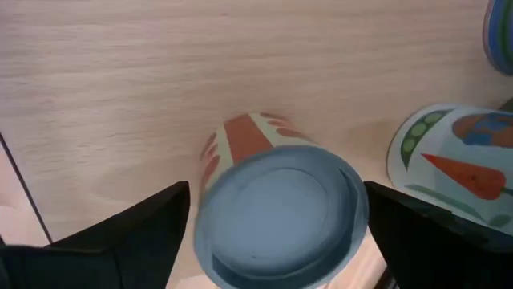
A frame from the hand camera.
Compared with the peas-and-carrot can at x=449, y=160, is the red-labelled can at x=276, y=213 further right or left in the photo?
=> Left.
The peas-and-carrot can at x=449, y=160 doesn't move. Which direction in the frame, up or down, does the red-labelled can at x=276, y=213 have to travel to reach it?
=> Up.
